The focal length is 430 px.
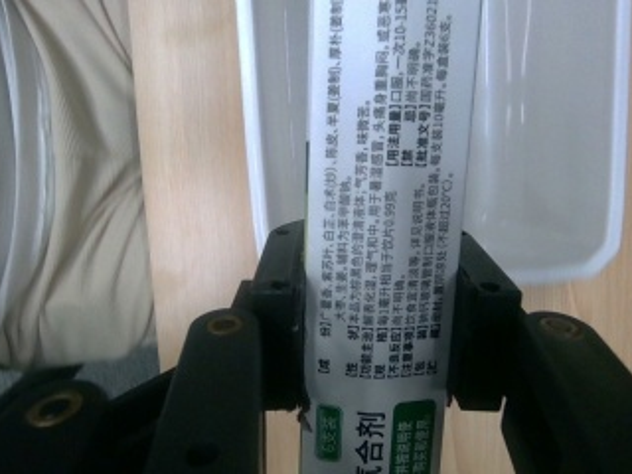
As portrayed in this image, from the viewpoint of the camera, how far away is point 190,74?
0.319m

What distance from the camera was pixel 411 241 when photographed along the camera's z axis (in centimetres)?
7.9

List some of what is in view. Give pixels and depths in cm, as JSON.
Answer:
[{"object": "open bin", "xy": [546, 149], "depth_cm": 32.8}]

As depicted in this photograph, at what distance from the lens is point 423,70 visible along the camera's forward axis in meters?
0.072

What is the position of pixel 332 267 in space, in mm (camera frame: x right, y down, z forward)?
(3, 6, 81)

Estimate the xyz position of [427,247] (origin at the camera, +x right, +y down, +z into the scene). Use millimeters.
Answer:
(21, 2, 80)

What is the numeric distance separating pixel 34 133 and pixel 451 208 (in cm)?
36.3

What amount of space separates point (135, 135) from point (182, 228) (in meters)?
0.109

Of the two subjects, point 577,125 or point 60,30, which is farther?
point 60,30

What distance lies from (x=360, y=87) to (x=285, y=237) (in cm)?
4.4

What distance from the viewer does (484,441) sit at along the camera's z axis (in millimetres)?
361

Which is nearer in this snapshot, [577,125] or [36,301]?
[577,125]

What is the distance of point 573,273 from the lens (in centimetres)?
20.9

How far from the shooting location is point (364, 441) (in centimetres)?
8.5

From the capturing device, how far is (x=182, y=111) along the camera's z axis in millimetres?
322

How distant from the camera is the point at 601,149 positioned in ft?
1.069

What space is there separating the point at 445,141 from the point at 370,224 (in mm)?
20

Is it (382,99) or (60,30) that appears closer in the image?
(382,99)
